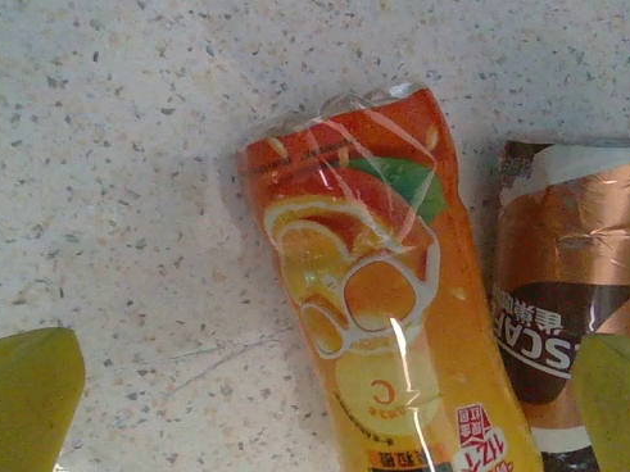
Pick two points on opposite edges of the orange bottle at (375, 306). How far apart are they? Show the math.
Real size ≈ 5.2 cm
Endpoints: (303, 327), (478, 278)
Size in pixels = √((478 - 303)² + (327 - 278)²) = 182 px
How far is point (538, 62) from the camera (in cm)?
21.4
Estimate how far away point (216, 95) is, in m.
0.174
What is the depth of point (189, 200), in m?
0.171
